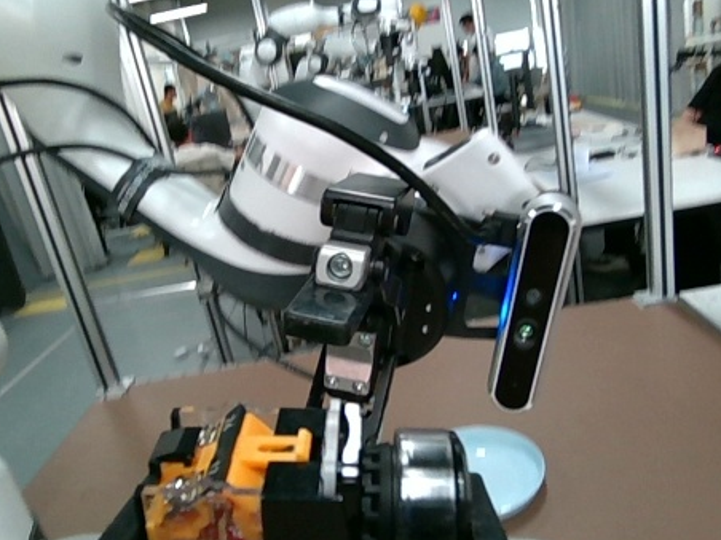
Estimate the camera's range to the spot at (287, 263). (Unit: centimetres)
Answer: approx. 31.9 cm
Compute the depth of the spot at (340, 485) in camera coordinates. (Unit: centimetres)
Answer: approx. 12.9 cm
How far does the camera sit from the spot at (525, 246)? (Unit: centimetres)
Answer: approx. 26.0 cm
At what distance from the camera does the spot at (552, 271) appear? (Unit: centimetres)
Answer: approx. 26.1 cm
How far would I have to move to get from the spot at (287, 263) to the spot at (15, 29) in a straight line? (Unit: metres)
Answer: approx. 0.217 m
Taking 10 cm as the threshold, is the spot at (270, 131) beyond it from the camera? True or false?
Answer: true
